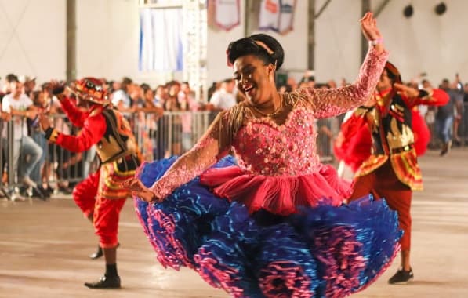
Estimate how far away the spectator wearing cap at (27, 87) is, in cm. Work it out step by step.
Endpoints: (30, 76), (30, 97)
True size ≈ 30.6 cm
Size in pixels = 97 - 76 = 21 px
Focal length ≈ 1010 px
Distance from the camera = focal length · true size / size in pixels = 1010 · 30.6 / 21 = 1471.7 cm
